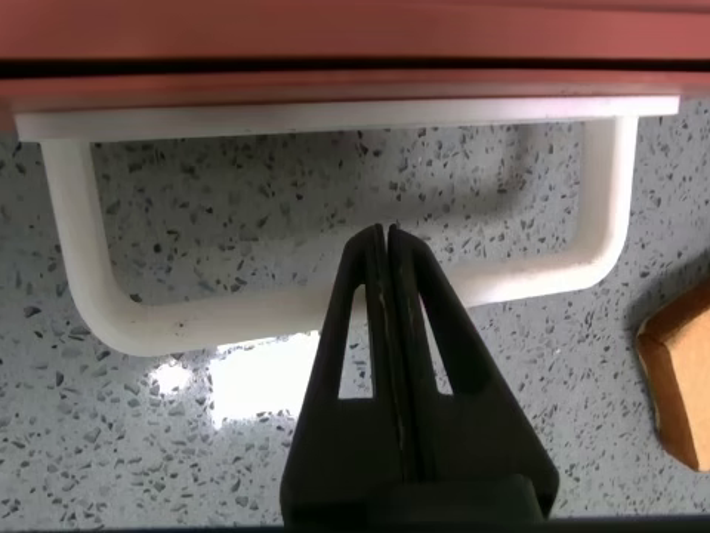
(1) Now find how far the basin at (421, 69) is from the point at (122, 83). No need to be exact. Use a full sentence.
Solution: This photo doesn't show any basin.
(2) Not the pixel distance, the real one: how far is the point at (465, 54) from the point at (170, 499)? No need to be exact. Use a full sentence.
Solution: A string stretched from the point at (465, 54) to the point at (170, 499) would measure 164 millimeters.
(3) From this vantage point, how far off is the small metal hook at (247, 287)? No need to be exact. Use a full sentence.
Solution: This photo doesn't show any small metal hook.
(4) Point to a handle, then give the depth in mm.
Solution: (207, 314), 110 millimeters
